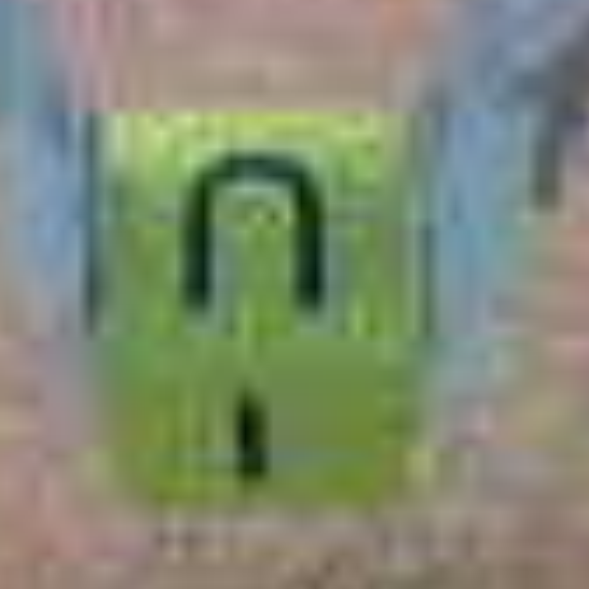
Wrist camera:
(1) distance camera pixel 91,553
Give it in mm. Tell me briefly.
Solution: Depth: 255mm.
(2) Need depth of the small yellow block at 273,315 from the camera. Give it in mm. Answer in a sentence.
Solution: The depth is 171mm.
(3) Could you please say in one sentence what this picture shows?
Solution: A green block with dark markings sits between two pale blue-grey gripper fingers, above a speckled tan surface.
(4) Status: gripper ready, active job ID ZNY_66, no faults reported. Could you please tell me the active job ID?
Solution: It is ZNY_66.
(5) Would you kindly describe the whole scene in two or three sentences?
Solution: A green block is positioned between two pale blue-grey fingers, one on each side. It has a dark arch-shaped mark on its upper face and a short dark stroke on its lower face. The surface behind it is a speckled tan or pinkish-brown, and the picture is quite blurry.
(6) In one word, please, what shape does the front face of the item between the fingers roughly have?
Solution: Rectangular
